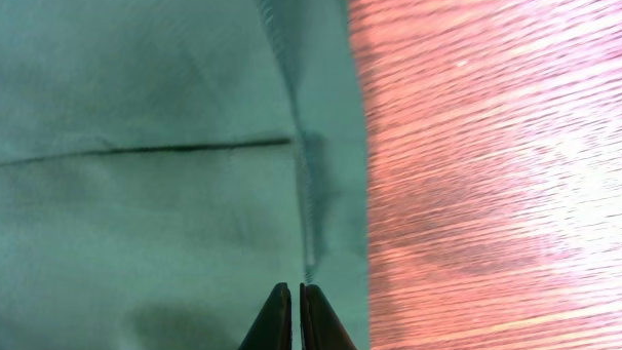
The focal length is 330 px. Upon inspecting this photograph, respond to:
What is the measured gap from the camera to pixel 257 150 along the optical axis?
0.12 metres

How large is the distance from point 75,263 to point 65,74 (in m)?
0.08

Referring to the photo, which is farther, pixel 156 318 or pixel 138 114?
pixel 156 318

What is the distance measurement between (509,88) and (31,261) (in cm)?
20.5

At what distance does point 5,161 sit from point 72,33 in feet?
0.22

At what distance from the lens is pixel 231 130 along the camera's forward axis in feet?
0.38

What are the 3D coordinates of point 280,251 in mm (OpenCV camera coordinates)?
(-12, 31, 134)

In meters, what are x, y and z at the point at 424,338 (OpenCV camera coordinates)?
(0.050, 0.072, 0.146)

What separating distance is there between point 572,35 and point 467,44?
28mm

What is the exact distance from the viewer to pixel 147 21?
0.10 meters

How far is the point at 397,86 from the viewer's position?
4.19 inches

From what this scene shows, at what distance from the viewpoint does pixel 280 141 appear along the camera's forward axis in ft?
0.38

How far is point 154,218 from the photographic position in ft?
0.44

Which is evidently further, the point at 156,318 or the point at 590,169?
the point at 156,318

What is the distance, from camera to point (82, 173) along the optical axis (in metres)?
0.13

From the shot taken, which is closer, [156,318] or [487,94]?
[487,94]

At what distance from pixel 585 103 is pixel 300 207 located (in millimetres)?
97

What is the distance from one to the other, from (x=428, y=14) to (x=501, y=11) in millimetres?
20

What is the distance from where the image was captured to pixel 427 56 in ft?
0.34

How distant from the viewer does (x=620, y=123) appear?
0.10 m

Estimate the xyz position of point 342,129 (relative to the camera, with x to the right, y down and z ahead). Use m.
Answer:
(0.010, -0.015, 0.111)
